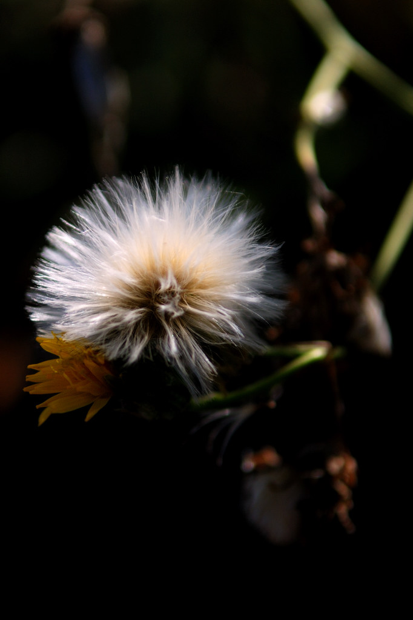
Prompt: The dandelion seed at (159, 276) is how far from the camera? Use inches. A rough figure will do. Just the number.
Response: 3

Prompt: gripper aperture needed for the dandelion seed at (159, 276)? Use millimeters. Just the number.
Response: 24

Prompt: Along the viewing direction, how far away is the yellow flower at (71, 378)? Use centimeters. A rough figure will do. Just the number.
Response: 7

